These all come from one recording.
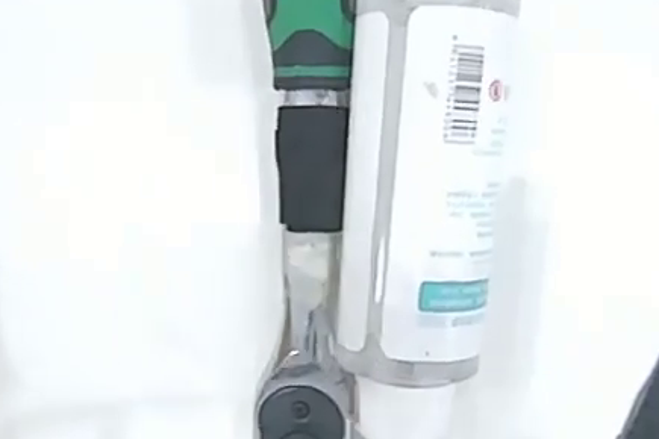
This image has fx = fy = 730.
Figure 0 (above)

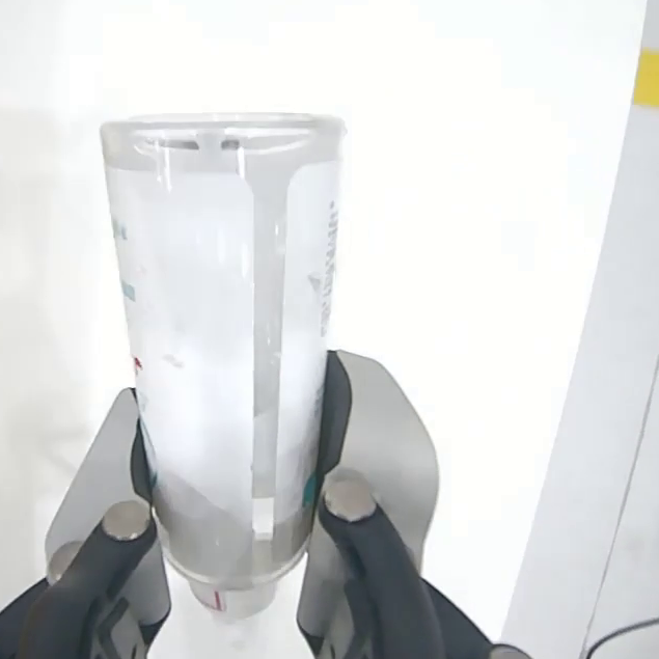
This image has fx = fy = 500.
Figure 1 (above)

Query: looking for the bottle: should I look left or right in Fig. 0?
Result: right
